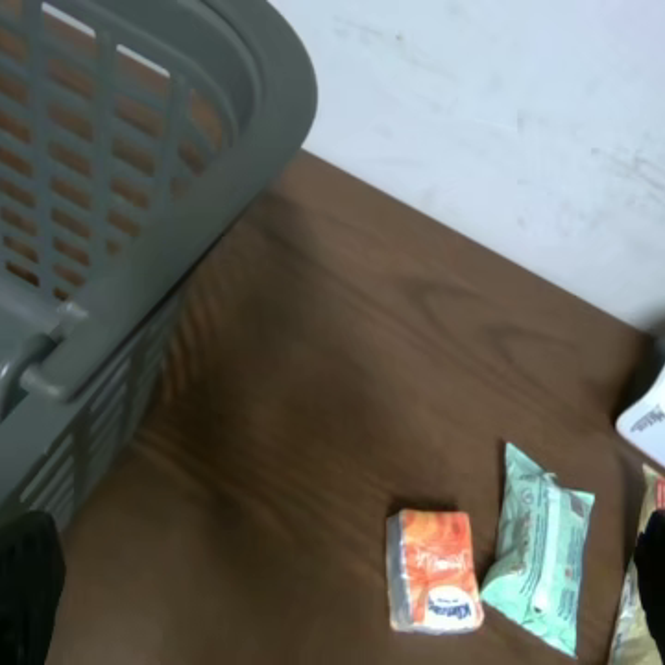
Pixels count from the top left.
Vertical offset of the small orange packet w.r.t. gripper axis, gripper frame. down by 9.8 inches
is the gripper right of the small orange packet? no
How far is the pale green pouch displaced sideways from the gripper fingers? right by 5.0 inches
